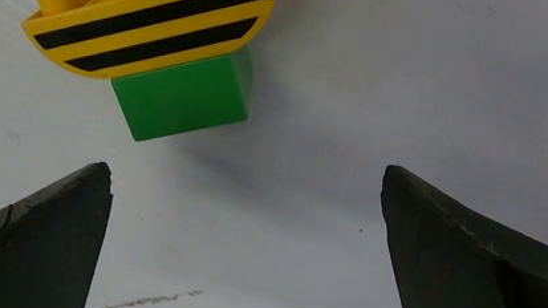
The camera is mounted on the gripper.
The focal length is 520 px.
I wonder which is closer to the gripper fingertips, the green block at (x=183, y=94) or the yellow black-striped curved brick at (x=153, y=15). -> the green block
